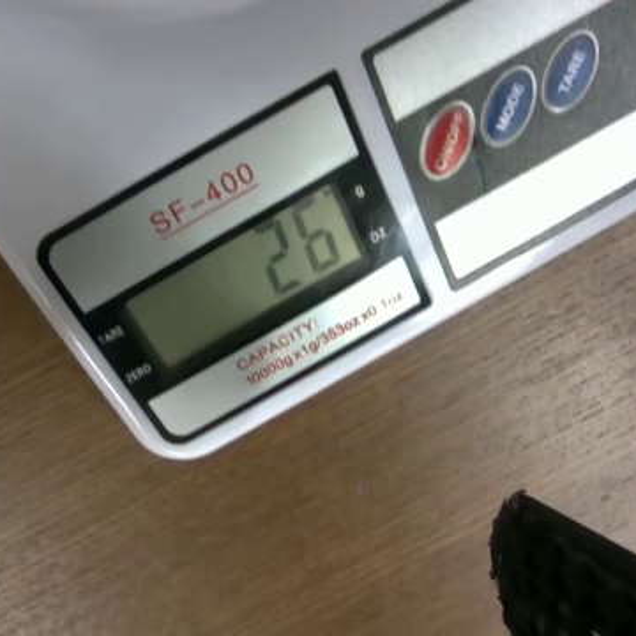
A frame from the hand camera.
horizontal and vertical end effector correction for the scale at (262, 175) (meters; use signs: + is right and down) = 0.006, -0.048
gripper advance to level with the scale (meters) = 0.044
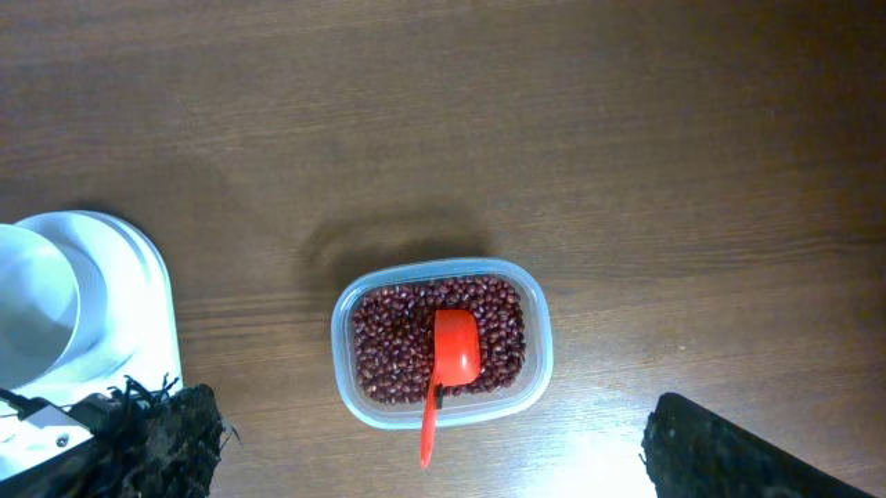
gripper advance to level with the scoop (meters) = 0.203
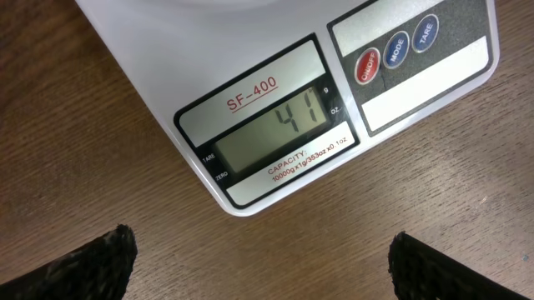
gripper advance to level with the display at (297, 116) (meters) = 0.044
